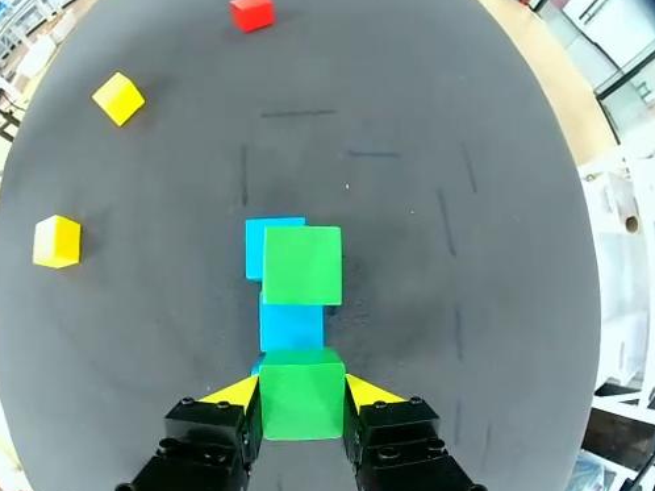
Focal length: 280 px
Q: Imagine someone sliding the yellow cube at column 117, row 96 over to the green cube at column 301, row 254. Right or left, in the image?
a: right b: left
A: a
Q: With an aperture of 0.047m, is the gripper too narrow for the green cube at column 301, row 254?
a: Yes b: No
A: b
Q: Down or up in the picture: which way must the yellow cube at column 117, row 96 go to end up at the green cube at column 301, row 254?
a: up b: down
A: b
